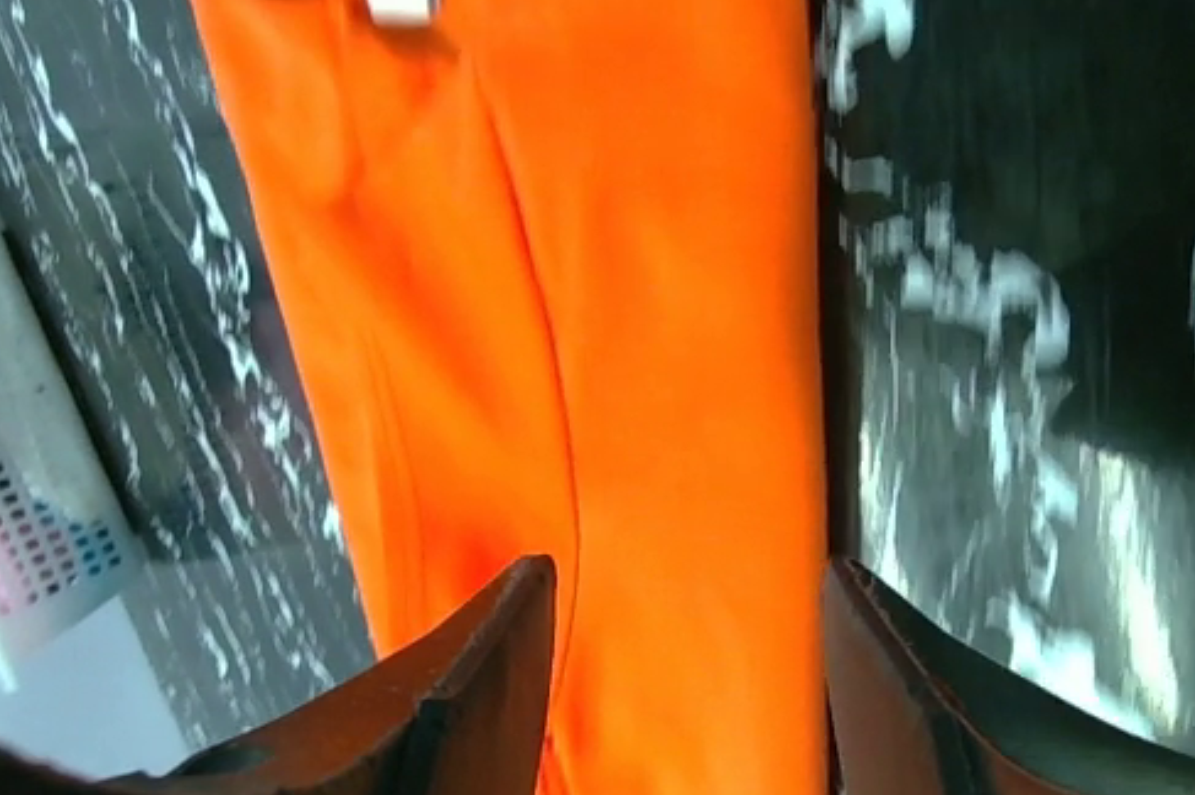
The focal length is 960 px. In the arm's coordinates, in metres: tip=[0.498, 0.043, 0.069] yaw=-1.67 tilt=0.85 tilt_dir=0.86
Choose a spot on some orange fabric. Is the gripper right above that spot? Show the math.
Orange fabric: pixel (536, 219)
Spot straight below the gripper: (893, 459)
Error right in the image ≈ -0.074 m
Error up in the image ≈ 0.041 m
Image right, in the arm's axes = (cos(yaw), sin(yaw)) = (cos(-1.67), sin(-1.67)) = (-0.099, -0.995)
Image up, in the arm's axes = (-sin(yaw), cos(yaw)) = (0.995, -0.099)
Move = error right · image right + error up · image up = -0.074 · (-0.099, -0.995) + 0.041 · (0.995, -0.099) = (0.048, 0.070) m
Target = tip + move = (0.498, 0.043) + (0.048, 0.070) = (0.546, 0.113) m
Distance to move = √(0.048² + 0.070²) = 0.085 m
Lined up (within 0.02 m)? 0.085 ≥ 0.02, so no
